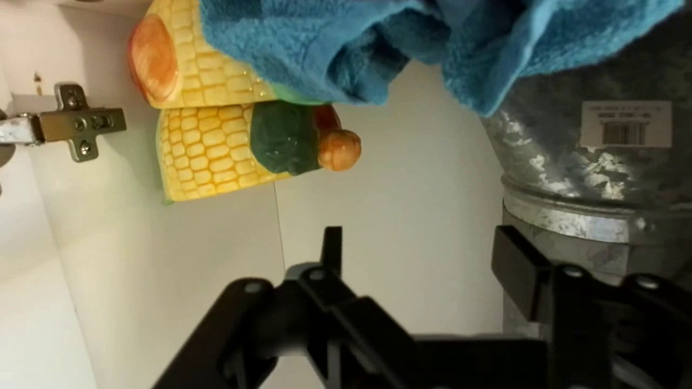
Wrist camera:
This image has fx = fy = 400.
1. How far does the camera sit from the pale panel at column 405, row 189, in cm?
Roughly 45.6cm.
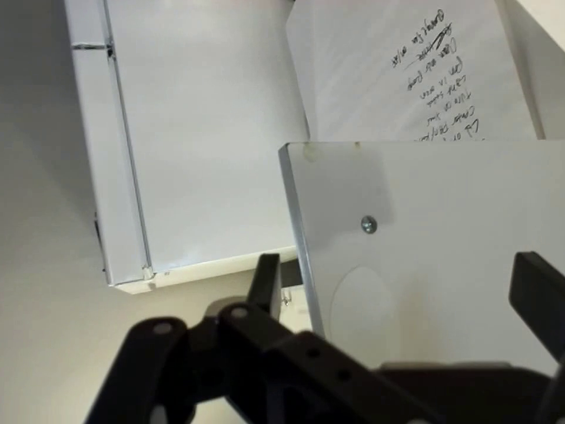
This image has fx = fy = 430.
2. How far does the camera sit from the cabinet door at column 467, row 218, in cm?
Roughly 24.5cm.
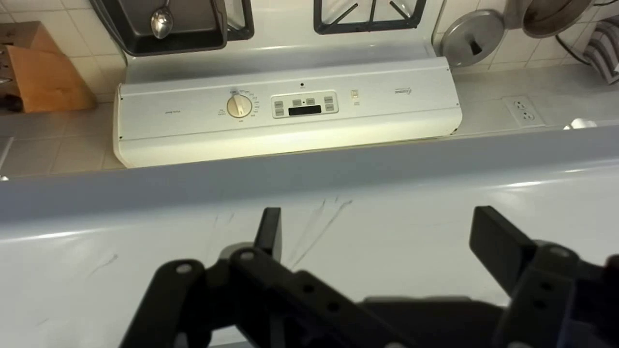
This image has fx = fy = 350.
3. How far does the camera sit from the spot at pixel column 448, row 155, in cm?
Roughly 24.1cm.
